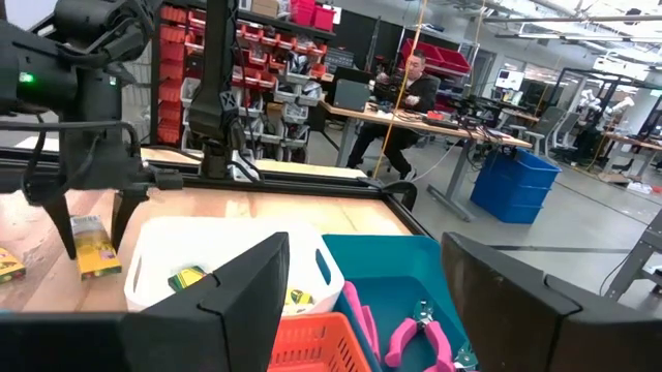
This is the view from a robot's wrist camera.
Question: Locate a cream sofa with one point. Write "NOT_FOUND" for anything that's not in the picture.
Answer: NOT_FOUND

